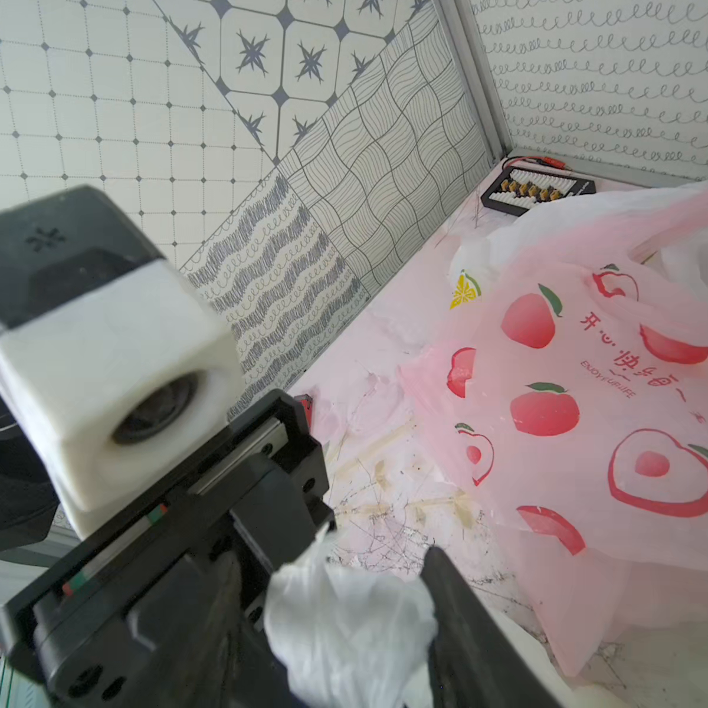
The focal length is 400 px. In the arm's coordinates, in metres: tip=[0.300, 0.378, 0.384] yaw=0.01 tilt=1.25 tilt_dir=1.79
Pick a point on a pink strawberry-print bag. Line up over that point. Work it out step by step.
Pink strawberry-print bag: pixel (652, 429)
Going straight down, the gripper lands at: (326, 572)
Error right in the image ≈ 0.127 m
Error up in the image ≈ 0.133 m
Image right, in the arm's axes = (cos(yaw), sin(yaw)) = (cos(0.01), sin(0.01)) = (1.000, 0.010)
Image up, in the arm's axes = (-sin(yaw), cos(yaw)) = (-0.010, 1.000)
Move = error right × image right + error up × image up = 0.127 × (1.000, 0.010) + 0.133 × (-0.010, 1.000) = (0.126, 0.134) m
New position = tip + move = (0.300, 0.378) + (0.126, 0.134) = (0.426, 0.512) m
Length of the move = √(0.126² + 0.134²) = 0.184 m
Lined up before the move (within 0.02 m)? 0.184 ≥ 0.02, so no
